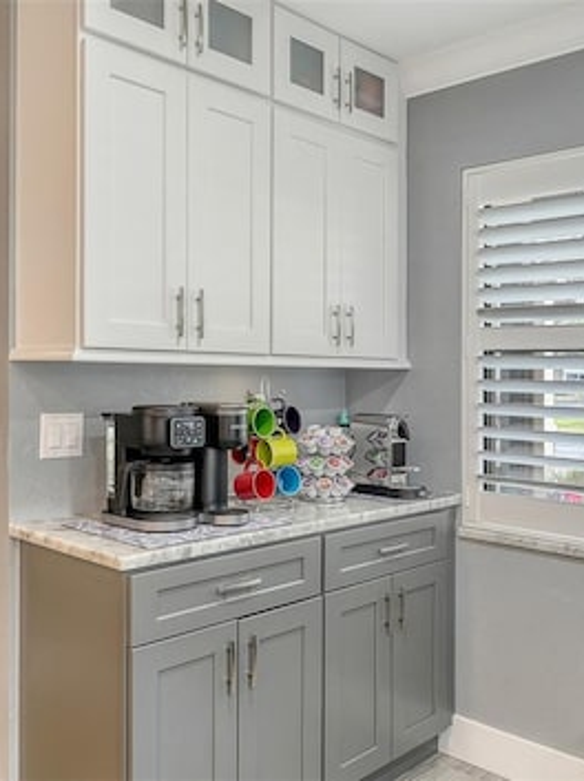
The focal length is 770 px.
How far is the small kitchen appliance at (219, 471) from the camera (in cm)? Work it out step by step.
Opposite edges: (223, 402), (222, 525)
Physical span ≈ 34.9 cm
Apparent span = √((223 - 222)² + (525 - 402)²) = 123 px
Distance = focal length × physical span / apparent span = 770 × 34.9 / 123 = 218.5 cm
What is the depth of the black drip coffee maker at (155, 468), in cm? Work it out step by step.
Opposite edges: (156, 404), (156, 531)
Physical span ≈ 34.9 cm
Apparent span = 531 - 404 = 127 px
Distance = focal length × physical span / apparent span = 770 × 34.9 / 127 = 211.6 cm
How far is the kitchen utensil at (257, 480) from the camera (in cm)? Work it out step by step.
Opposite edges: (232, 483), (276, 483)
Physical span ≈ 14.2 cm
Apparent span = 276 - 232 = 44 px
Distance = focal length × physical span / apparent span = 770 × 14.2 / 44 = 248.5 cm
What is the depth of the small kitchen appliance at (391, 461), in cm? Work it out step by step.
Opposite edges: (387, 414), (387, 496)
Physical span ≈ 30.5 cm
Apparent span = 496 - 414 = 82 px
Distance = focal length × physical span / apparent span = 770 × 30.5 / 82 = 286.4 cm
